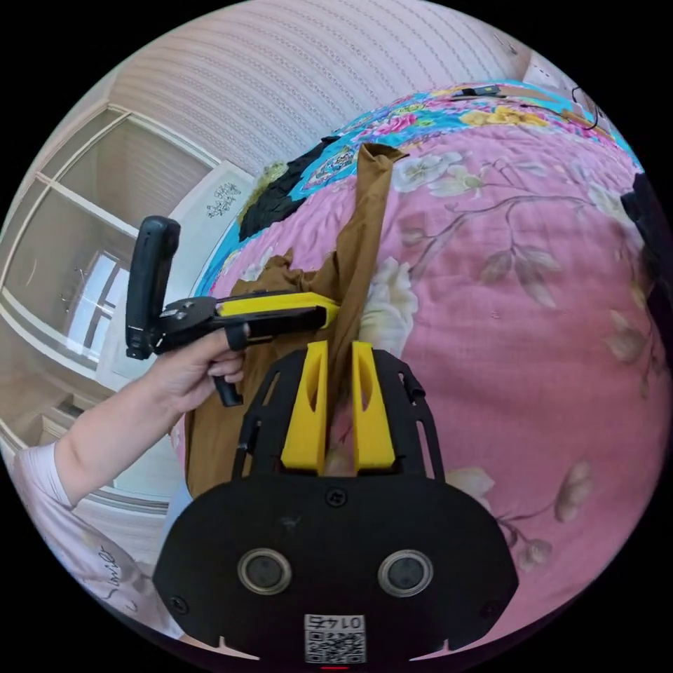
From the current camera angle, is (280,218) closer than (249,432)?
No

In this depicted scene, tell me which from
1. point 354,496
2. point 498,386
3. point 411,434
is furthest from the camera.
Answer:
point 498,386

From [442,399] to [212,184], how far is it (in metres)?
1.83

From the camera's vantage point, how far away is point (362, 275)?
17.2 centimetres

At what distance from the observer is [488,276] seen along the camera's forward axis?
0.379 ft

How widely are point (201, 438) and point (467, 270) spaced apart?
19.16 inches

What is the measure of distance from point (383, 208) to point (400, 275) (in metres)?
0.09

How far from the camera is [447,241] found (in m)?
0.14

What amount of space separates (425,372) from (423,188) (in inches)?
8.34

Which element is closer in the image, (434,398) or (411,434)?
(411,434)

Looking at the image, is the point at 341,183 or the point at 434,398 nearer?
the point at 434,398

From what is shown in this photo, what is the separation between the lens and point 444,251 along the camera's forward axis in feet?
0.47

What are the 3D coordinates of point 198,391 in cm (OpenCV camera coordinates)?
(-13.0, 4.5, 15.5)

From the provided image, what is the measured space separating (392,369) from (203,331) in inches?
5.32

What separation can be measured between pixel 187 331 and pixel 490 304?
0.22 m

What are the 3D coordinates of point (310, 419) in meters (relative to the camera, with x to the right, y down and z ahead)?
(-0.010, 0.029, 0.072)

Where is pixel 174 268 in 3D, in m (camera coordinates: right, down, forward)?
(-1.006, -0.463, 0.927)

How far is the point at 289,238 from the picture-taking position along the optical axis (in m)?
0.35

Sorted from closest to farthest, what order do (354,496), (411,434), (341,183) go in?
(354,496), (411,434), (341,183)

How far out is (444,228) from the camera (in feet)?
0.47

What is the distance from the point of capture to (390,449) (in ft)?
0.20

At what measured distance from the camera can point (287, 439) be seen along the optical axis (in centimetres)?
6.5

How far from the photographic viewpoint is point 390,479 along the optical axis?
0.05m
